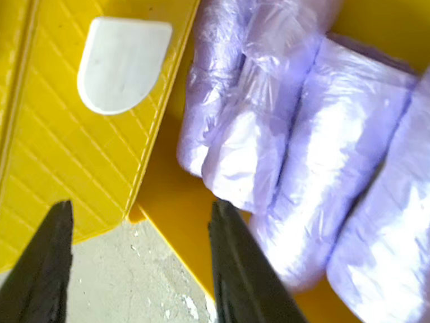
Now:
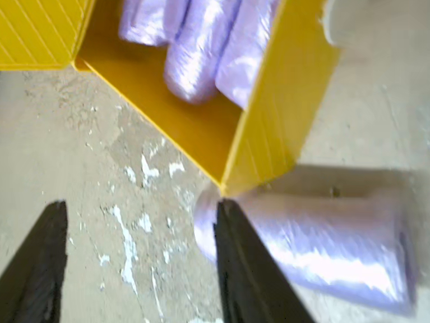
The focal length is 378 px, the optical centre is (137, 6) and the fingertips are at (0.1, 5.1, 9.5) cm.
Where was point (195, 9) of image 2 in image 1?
[294, 171]
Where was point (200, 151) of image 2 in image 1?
out of view
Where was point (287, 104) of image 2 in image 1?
out of view
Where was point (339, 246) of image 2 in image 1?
out of view
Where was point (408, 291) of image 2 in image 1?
out of view
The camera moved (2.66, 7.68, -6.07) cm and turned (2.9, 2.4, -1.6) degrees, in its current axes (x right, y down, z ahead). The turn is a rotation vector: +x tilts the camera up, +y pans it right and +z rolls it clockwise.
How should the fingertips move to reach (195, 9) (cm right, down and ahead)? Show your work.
In image 1: (294, 171)
Lens distortion: small
Without the rotation = (294, 171) rotated by (-2.9, -2.4, 1.6) degrees = (274, 196)
Disparity in y = 196 − 9 = 187 px
Pixels from centre = 196 − 6 = 190 px
Depth = (focal length × move down − pixels from centre × move ahead) / disparity = (378 × 7.68 − 190 × (-6.07)) / 187 = (2903.04 − (-1153.3)) / 187 = 4056.34 / 187 = 21.7 cm
Right of the camera = (x − centre x) × depth / focal length = (195 − 137) × 21.7 / 378 = 3.3 cm
Down from the camera = (y − centre y) × depth / focal length = (9 − 6) × 21.7 / 378 = 0.2 cm
From the fingertips = (right, down, depth) − fingertips = (3.3, 0.2, 21.7) − (0.1, 5.1, 9.5) = (3.2, -4.9, 12.2) cm
Is that point where the fingertips would close? no
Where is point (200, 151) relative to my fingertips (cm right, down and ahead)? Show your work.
In image 1: out of view, so can't triangulate
Depth by eye ≈ 19.5 cm
Right of the camera ≈ 3.2 cm
Down from the camera ≈ 6.9 cm
From the fingertips = (right, down, depth) − fingertips = (3.2, 6.9, 19.5) − (0.1, 5.1, 9.5) = (3.1, 1.8, 10.0) cm
Is that point where the fingertips would close? no
